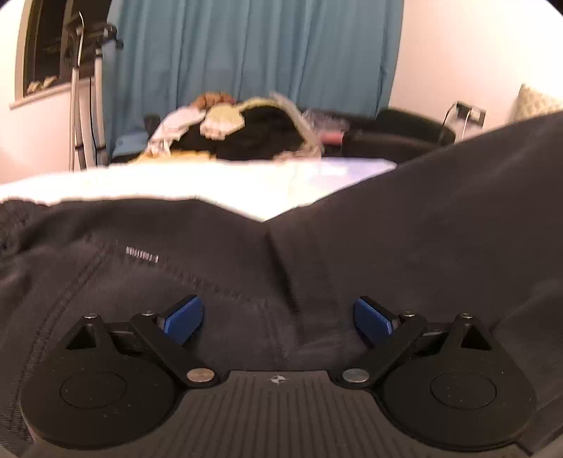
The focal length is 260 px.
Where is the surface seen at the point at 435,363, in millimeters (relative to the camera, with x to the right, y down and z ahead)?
(45, 36, 59)

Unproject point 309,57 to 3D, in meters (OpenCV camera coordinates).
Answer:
(0.183, -1.038, 1.279)

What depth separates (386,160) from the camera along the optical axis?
92.2 centimetres

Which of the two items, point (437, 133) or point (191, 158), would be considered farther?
point (437, 133)

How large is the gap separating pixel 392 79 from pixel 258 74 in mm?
959

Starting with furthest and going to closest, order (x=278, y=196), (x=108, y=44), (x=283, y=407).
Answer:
(x=108, y=44) > (x=278, y=196) > (x=283, y=407)

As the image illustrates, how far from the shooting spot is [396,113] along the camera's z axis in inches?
57.23

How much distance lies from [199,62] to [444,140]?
4.424 ft

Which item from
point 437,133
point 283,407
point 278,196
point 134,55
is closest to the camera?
point 283,407

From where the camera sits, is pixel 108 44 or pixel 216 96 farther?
pixel 216 96

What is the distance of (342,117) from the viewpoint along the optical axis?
153.1 centimetres

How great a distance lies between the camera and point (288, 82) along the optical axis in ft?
4.376

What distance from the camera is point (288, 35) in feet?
3.810

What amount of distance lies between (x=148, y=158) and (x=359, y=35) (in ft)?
4.725

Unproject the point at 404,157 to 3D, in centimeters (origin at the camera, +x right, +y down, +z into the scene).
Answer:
(51.0, -32.0, 94.5)

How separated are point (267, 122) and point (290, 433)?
3.623ft

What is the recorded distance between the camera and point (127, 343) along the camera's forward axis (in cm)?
7.6

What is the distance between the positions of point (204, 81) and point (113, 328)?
4.731 ft

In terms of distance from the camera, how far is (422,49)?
117.0cm

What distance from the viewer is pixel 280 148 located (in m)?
1.011

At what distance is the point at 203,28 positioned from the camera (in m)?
1.008

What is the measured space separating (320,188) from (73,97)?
1.082 metres

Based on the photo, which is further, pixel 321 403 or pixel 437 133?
pixel 437 133
